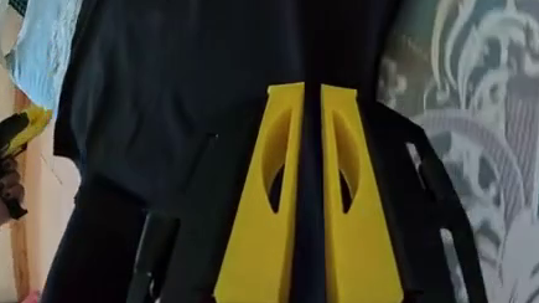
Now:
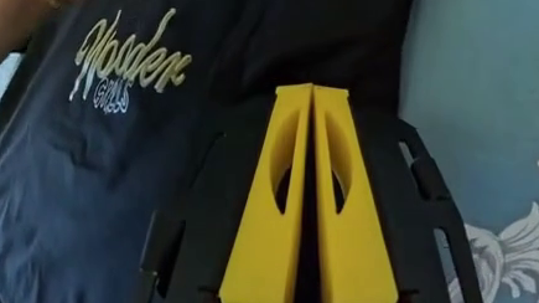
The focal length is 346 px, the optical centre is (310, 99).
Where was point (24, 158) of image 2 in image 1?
[105, 48]
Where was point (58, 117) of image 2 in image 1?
[134, 2]
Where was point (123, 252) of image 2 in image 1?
[206, 64]
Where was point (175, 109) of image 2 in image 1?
out of view
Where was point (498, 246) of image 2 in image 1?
out of view
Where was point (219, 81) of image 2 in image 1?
out of view
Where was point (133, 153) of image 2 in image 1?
out of view
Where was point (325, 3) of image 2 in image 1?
out of view
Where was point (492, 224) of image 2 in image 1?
out of view
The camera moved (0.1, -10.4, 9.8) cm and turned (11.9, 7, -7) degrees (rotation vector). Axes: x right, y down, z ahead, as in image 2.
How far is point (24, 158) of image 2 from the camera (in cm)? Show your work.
Match in image 1: (105, 48)
Lens distortion: too large to triangulate
Estimated depth ≈ 37.0 cm
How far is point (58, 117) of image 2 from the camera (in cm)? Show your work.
Match in image 1: (134, 2)
Lens distortion: too large to triangulate
Estimated depth ≈ 35.6 cm
